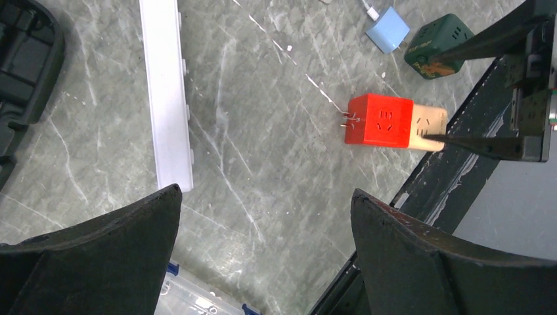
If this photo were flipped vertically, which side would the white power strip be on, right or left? left
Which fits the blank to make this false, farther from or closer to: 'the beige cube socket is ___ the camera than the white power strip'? closer to
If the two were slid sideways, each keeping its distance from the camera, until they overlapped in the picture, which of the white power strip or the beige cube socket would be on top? the white power strip
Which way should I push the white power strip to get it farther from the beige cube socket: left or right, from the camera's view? left
